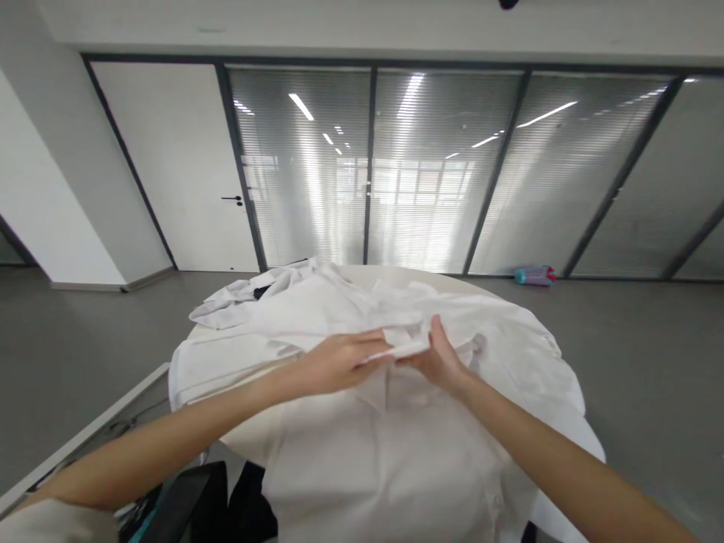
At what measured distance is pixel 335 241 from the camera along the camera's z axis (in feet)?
18.481

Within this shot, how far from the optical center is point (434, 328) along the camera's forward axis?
35.5cm

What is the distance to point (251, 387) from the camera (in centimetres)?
25.9

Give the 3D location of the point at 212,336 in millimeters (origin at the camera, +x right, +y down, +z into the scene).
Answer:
(-304, 175, 487)

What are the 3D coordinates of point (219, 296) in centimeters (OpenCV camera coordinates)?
(-39.4, 9.2, 65.8)

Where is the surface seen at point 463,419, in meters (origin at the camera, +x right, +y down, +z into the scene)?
(0.138, 0.266, 0.324)

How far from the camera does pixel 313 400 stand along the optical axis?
1.116ft

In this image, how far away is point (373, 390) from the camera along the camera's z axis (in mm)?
352

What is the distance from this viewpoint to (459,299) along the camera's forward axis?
2.133 feet

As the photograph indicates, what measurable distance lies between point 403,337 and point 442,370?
0.250ft

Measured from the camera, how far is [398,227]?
16.606 ft

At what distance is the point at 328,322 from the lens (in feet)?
1.326

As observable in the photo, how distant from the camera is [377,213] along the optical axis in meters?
4.956
